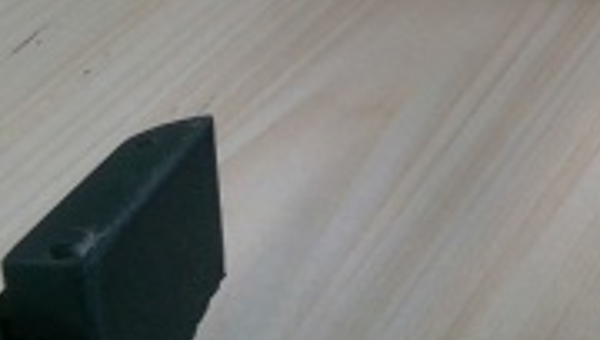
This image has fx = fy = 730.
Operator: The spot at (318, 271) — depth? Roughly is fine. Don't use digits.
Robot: seven inches
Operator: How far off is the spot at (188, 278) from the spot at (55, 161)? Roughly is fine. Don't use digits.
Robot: five inches
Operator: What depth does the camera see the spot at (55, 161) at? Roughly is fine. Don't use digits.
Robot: eight inches
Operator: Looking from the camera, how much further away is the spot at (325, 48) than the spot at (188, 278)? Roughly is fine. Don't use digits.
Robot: four inches
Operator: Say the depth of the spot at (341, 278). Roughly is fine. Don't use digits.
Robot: six inches
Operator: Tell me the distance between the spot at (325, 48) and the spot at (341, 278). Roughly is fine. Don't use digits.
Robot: three inches
